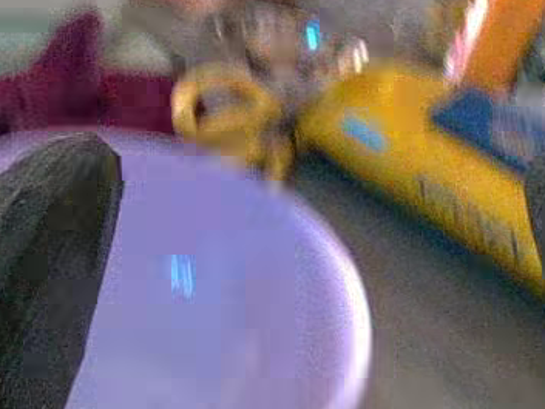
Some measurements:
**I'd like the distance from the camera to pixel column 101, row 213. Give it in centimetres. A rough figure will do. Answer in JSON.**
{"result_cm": 9}

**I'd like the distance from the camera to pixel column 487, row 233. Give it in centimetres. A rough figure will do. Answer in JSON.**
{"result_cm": 29}

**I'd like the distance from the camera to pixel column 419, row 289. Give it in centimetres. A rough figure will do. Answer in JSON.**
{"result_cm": 29}

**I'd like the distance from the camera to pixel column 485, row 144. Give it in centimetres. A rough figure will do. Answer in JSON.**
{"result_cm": 31}

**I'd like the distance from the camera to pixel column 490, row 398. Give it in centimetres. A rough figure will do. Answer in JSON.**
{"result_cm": 25}

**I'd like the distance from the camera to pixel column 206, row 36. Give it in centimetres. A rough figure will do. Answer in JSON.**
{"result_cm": 44}

